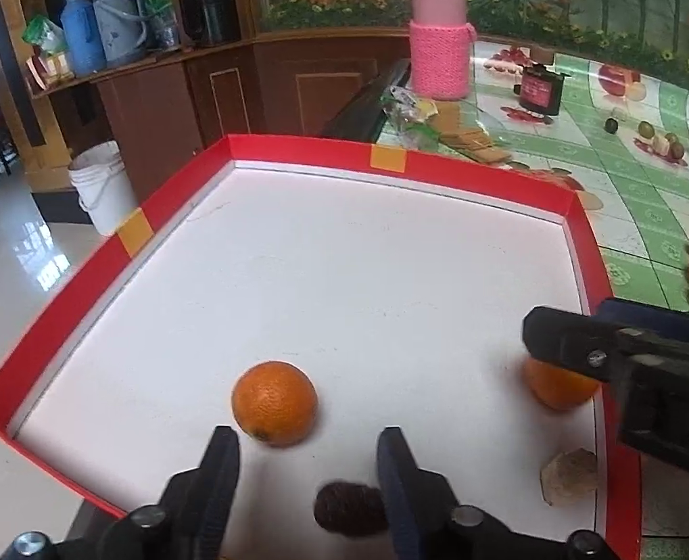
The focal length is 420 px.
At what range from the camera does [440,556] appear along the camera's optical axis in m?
0.065

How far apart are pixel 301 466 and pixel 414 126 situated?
29.6cm

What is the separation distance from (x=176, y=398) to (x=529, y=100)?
0.531 metres

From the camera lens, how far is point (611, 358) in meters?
0.100

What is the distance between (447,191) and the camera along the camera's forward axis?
28.4 cm

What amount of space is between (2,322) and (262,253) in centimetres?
175.1

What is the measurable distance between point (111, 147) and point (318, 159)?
1.730m

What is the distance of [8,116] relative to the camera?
4.847 feet

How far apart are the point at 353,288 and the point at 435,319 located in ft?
0.146

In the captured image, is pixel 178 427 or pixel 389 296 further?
pixel 389 296

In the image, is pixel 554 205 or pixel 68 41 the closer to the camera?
pixel 554 205

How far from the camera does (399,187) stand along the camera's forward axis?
0.293 meters

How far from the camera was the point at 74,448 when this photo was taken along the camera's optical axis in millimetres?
139

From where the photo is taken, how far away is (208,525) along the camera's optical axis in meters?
0.072

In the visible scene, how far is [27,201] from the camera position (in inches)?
85.70

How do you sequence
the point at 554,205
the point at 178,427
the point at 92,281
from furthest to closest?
the point at 554,205 > the point at 92,281 > the point at 178,427

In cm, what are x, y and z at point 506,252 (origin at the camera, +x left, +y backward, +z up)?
(-9.9, -24.0, 1.8)

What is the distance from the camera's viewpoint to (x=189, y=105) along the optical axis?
4.219ft

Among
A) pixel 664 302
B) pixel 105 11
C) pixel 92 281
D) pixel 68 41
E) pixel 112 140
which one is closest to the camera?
pixel 92 281

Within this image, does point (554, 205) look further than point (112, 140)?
No

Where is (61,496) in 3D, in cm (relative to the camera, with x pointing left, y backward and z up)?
(74.0, -79.7, -55.0)

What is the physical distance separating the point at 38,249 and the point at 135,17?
4.158 ft

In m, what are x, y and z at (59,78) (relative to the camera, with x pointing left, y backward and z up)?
(1.148, -1.298, 0.892)
